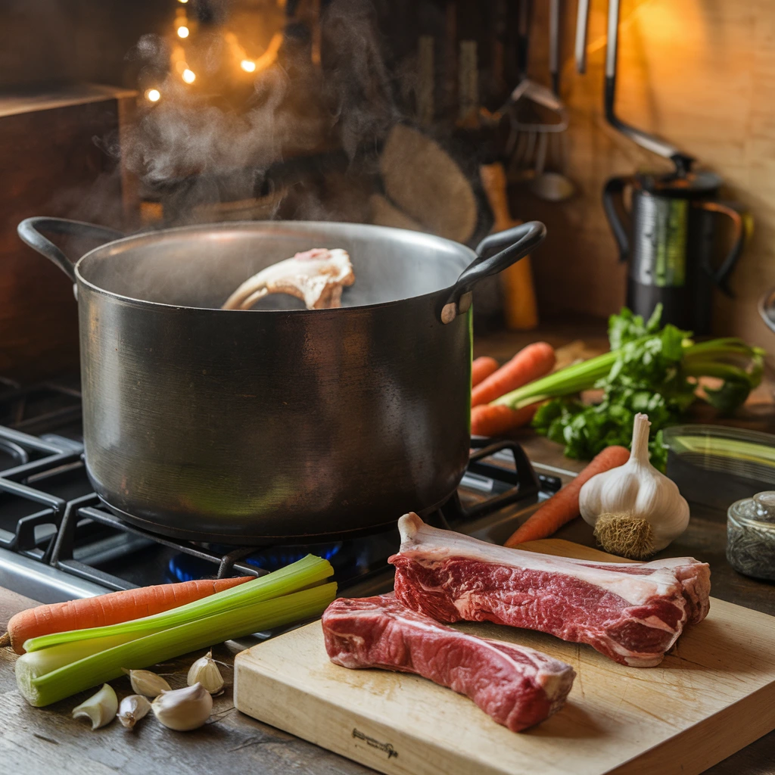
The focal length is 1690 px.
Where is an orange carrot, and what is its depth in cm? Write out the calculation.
Pixel: (566, 499)
Edge pixels: (507, 546), (624, 448)
Size in pixels = sqrt((624 - 507)**2 + (546 - 448)**2) = 153 px
True size ~ 10.7 cm
Distance = focal length * true size / size in pixels = 1690 * 10.7 / 153 = 118.2 cm
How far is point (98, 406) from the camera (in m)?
1.081
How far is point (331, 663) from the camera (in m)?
0.970
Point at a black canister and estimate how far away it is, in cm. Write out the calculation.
Pixel: (674, 243)
Edge pixels: (655, 174), (698, 332)
Size in pixels = sqrt((698 - 655)**2 + (332 - 174)**2) = 164 px
True size ~ 15.7 cm
Distance = focal length * true size / size in pixels = 1690 * 15.7 / 164 = 161.8 cm
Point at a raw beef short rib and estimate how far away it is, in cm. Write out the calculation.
Pixel: (551, 592)
Edge pixels: (388, 559), (704, 615)
Size in pixels = sqrt((704 - 388)**2 + (615 - 559)**2) = 321 px
True size ~ 18.9 cm
Distance = focal length * true size / size in pixels = 1690 * 18.9 / 321 = 99.5 cm
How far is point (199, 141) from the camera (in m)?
1.458
